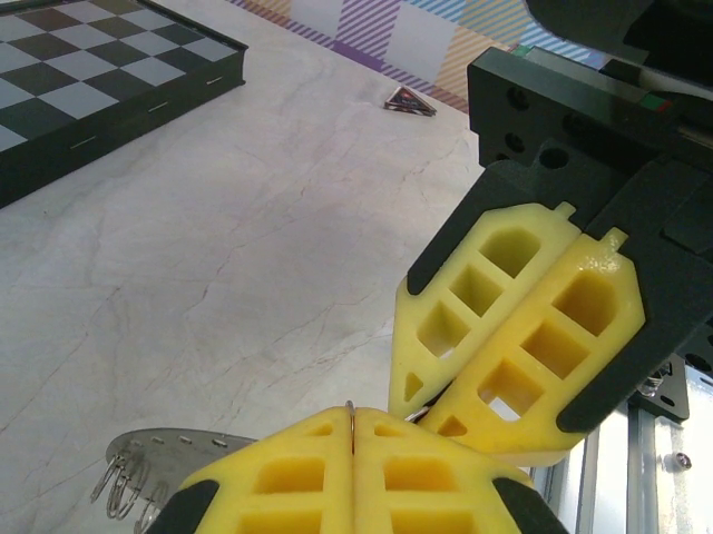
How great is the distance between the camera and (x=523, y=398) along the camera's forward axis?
0.09 metres

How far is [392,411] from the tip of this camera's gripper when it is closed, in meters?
0.01

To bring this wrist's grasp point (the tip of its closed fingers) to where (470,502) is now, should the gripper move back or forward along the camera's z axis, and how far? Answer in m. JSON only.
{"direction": "back", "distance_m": 0.034}

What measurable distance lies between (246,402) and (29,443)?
4.14 inches

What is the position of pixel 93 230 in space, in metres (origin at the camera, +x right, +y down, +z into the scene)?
(-0.182, -0.027, 0.306)

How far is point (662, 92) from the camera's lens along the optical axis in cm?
9.6

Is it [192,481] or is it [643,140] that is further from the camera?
[643,140]

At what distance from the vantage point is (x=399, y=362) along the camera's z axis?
102 millimetres

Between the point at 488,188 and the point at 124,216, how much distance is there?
299mm

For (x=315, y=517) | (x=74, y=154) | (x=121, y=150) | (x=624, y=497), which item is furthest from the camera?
(x=121, y=150)

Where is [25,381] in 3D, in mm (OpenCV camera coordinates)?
(-172, 60, 229)

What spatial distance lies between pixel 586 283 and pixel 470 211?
0.03 meters

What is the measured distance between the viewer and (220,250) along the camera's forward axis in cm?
32.3

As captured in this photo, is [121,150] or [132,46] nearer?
[121,150]

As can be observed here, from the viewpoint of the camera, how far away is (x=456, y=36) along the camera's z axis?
611 mm

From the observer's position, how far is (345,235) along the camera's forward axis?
1.206ft

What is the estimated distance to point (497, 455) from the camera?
0.294 ft

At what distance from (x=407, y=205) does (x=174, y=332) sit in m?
0.24

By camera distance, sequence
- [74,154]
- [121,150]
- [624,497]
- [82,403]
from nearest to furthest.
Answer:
[82,403] < [624,497] < [74,154] < [121,150]

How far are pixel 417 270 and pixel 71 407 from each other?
0.707 ft

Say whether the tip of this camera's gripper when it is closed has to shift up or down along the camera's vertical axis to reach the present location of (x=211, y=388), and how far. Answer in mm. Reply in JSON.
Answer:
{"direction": "down", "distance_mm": 34}

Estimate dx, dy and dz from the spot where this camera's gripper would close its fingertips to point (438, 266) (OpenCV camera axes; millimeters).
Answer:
(20, -36, 9)

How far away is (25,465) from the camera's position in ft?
0.67

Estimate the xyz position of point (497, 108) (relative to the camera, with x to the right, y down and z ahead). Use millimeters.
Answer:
(39, -42, 115)

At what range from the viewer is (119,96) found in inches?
13.89

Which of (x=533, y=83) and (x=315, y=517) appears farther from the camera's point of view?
(x=533, y=83)

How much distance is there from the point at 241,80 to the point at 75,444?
404 millimetres
